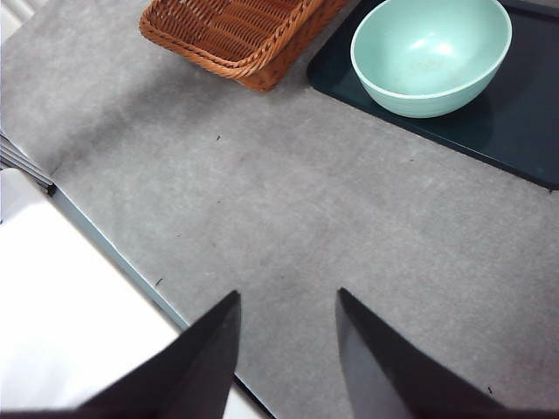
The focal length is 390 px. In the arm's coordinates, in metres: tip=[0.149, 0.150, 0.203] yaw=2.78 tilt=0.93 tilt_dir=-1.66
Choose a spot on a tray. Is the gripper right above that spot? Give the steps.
Tray: pixel (505, 128)
Spot straight below the gripper: (375, 375)
Error right in the picture ≈ 0.123 m
Error up in the picture ≈ 0.180 m
Picture right, in the arm's axes = (cos(yaw), sin(yaw)) = (cos(2.78), sin(2.78)) = (-0.935, 0.354)
Picture up, in the arm's axes = (-sin(yaw), cos(yaw)) = (-0.354, -0.935)
Move = error right × picture right + error up × picture up = 0.123 × (-0.935, 0.354) + 0.180 × (-0.354, -0.935) = (-0.179, -0.125) m
New position = tip + move = (0.149, 0.150) + (-0.179, -0.125) = (-0.030, 0.025) m
Length of the move = √((-0.179)² + (-0.125)²) = 0.218 m
Lined up (within 0.02 m)? 0.218 ≥ 0.02, so no
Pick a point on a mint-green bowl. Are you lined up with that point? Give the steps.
Mint-green bowl: pixel (425, 56)
Spot straight below the gripper: (375, 375)
Error right in the picture ≈ 0.076 m
Error up in the picture ≈ 0.270 m
Picture right, in the arm's axes = (cos(yaw), sin(yaw)) = (cos(2.78), sin(2.78)) = (-0.935, 0.354)
Picture up, in the arm's axes = (-sin(yaw), cos(yaw)) = (-0.354, -0.935)
Move = error right × picture right + error up × picture up = 0.076 × (-0.935, 0.354) + 0.270 × (-0.354, -0.935) = (-0.167, -0.226) m
New position = tip + move = (0.149, 0.150) + (-0.167, -0.226) = (-0.018, -0.076) m
Length of the move = √((-0.167)² + (-0.226)²) = 0.281 m
Lined up (within 0.02 m)? 0.281 ≥ 0.02, so no
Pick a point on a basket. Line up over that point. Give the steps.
Basket: pixel (247, 41)
Spot straight below the gripper: (375, 375)
Error right in the picture ≈ -0.105 m
Error up in the picture ≈ 0.353 m
Picture right, in the arm's axes = (cos(yaw), sin(yaw)) = (cos(2.78), sin(2.78)) = (-0.935, 0.354)
Picture up, in the arm's axes = (-sin(yaw), cos(yaw)) = (-0.354, -0.935)
Move = error right × picture right + error up × picture up = -0.105 × (-0.935, 0.354) + 0.353 × (-0.354, -0.935) = (-0.027, -0.367) m
New position = tip + move = (0.149, 0.150) + (-0.027, -0.367) = (0.122, -0.217) m
Length of the move = √((-0.027)² + (-0.367)²) = 0.368 m
Already lined up (within 0.02 m)? 0.368 ≥ 0.02, so no
